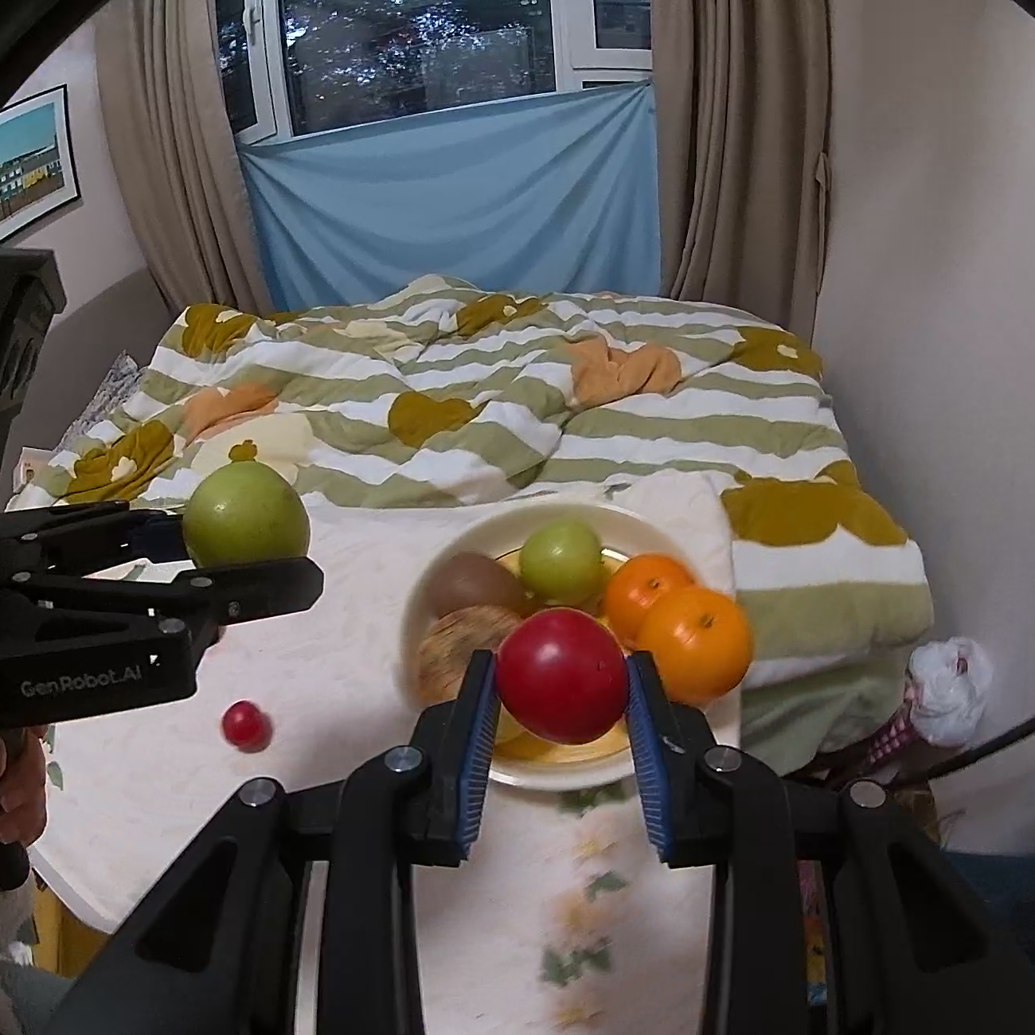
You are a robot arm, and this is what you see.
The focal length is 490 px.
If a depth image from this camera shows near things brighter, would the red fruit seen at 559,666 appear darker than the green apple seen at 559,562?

no

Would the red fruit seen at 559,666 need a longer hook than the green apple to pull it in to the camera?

no

